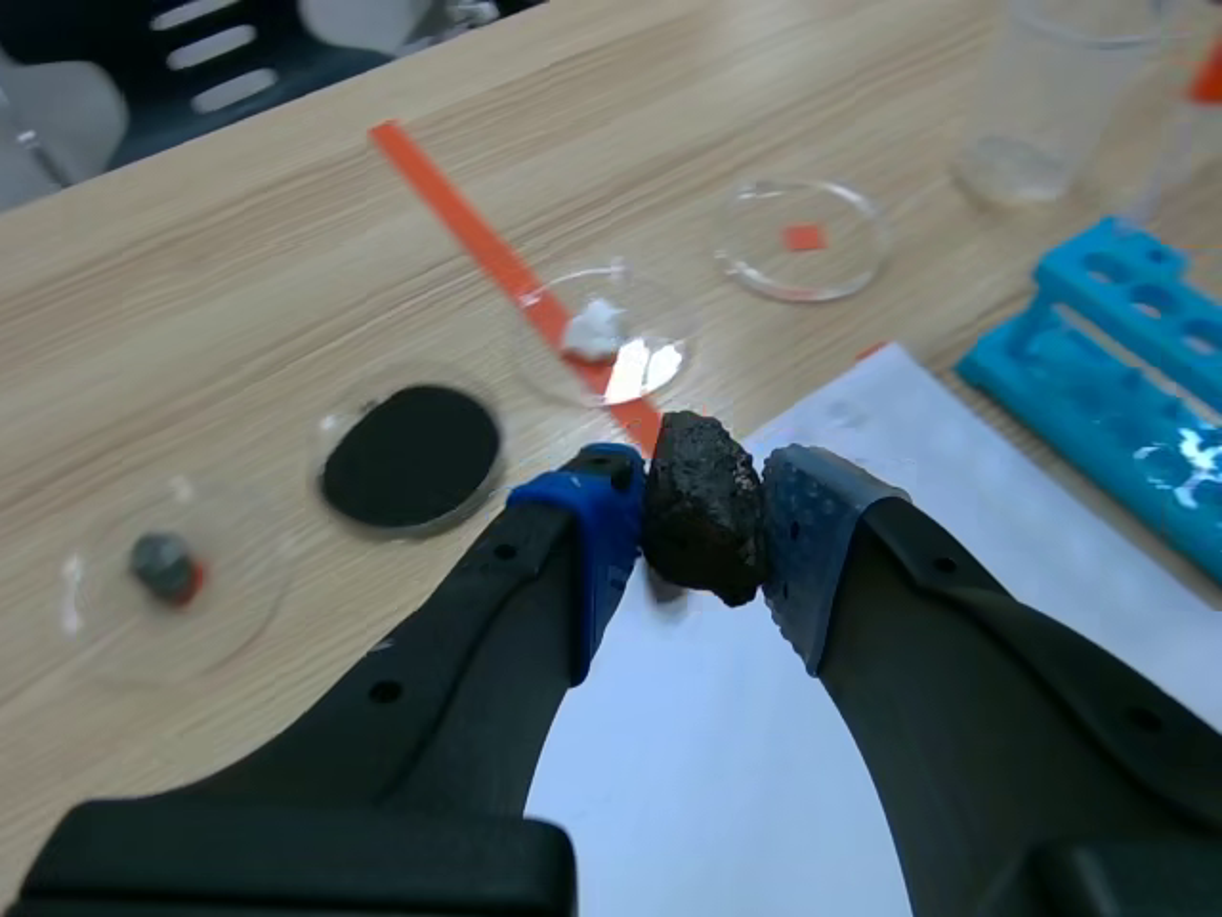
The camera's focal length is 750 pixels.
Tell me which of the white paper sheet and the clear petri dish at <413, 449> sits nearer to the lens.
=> the white paper sheet
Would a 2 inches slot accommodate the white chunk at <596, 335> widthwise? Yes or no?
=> yes
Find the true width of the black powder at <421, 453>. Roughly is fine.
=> roughly 3 inches
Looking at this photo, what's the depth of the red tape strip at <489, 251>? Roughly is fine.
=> roughly 16 inches
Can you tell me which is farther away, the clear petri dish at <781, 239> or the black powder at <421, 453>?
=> the clear petri dish
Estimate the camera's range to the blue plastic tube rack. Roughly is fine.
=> roughly 13 inches
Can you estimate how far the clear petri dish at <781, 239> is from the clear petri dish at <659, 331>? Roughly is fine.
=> roughly 4 inches
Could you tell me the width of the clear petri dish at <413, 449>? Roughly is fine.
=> roughly 3 inches
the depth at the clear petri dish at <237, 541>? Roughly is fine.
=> roughly 13 inches
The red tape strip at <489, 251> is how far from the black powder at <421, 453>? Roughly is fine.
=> roughly 5 inches
